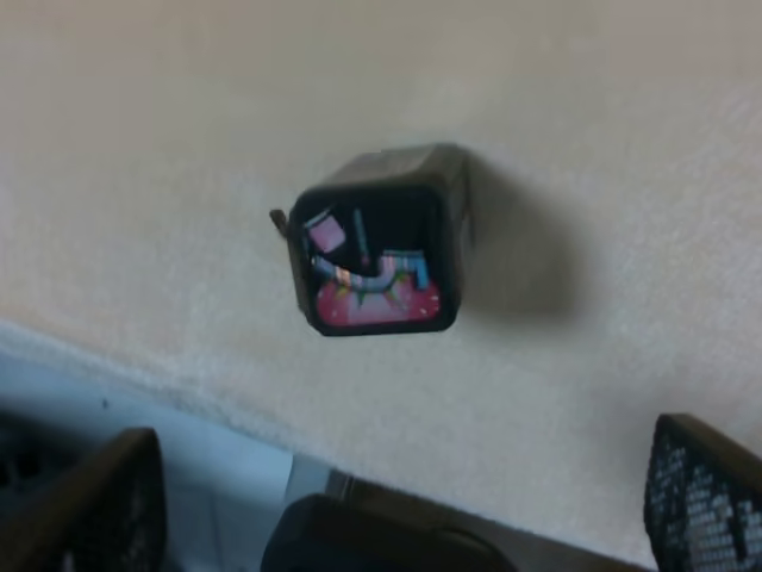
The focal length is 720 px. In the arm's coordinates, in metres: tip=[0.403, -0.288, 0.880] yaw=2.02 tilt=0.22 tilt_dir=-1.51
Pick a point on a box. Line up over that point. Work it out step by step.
Box: at (379, 255)
Where the gripper would land: (451, 321)
Error right in the picture ≈ -0.019 m
Error up in the picture ≈ 0.017 m
Picture right, in the arm's axes = (cos(yaw), sin(yaw)) = (cos(2.02), sin(2.02)) = (-0.434, 0.901)
Picture up, in the arm's axes = (-sin(yaw), cos(yaw)) = (-0.901, -0.434)
Move = error right × picture right + error up × picture up = -0.019 × (-0.434, 0.901) + 0.017 × (-0.901, -0.434) = (-0.007, -0.024) m
Target = tip + move = (0.403, -0.288) + (-0.007, -0.024) = (0.396, -0.312) m
Length of the move = √((-0.007)² + (-0.024)²) = 0.025 m
Lined up already (within 0.02 m)? 0.025 ≥ 0.02, so no
